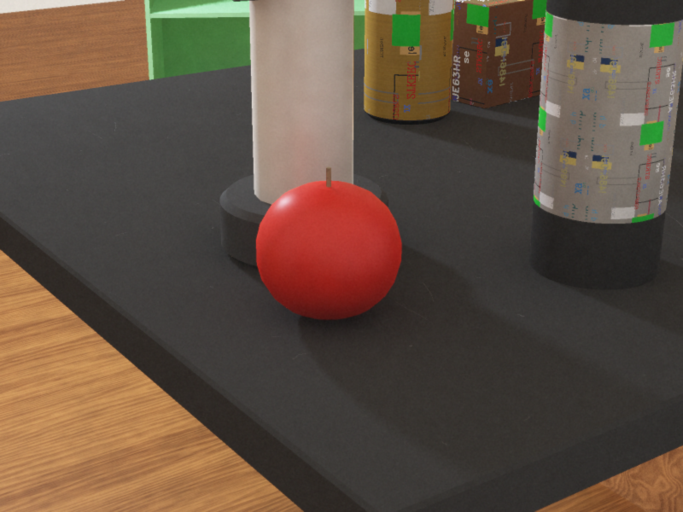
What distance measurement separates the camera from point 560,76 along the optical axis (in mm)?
640

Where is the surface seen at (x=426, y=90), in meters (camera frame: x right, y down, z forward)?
(0.070, -0.137, 0.976)

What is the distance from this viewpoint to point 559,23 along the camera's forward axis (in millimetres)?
632

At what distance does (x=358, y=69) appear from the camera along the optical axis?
1.176 metres

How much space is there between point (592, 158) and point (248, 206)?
0.199 meters

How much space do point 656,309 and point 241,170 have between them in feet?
1.141

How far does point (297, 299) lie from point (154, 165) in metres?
0.317

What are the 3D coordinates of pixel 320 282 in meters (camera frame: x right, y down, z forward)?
(-0.011, 0.014, 0.593)

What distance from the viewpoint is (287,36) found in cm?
65.4

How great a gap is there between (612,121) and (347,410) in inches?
8.72

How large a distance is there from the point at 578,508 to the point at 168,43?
4.365ft

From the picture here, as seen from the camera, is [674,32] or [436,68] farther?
[436,68]

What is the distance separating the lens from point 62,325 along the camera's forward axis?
2.240m

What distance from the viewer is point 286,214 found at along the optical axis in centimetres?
60.2

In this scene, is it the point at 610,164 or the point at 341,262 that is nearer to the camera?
the point at 341,262

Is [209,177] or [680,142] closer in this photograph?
[209,177]

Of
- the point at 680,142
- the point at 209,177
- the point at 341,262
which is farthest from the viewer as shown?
the point at 680,142

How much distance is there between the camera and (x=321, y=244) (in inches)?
23.20

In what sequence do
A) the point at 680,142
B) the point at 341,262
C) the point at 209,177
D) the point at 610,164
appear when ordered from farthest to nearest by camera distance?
1. the point at 680,142
2. the point at 209,177
3. the point at 610,164
4. the point at 341,262

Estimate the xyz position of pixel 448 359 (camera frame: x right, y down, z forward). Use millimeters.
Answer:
(53, 52, 587)

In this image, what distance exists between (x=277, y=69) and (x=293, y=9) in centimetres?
3.5

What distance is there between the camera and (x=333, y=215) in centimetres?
59.4

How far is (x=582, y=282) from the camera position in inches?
26.36
